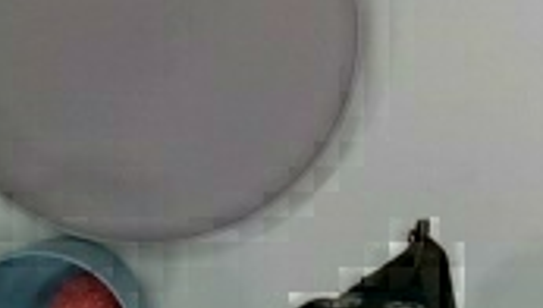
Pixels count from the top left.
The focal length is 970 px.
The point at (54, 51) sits 0.513 m from the camera.
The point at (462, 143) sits 0.502 m from the camera.
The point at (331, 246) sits 0.508 m from the camera.
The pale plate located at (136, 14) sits 0.510 m from the camera.
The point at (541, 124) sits 0.497 m from the camera.
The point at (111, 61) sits 0.511 m from the camera.
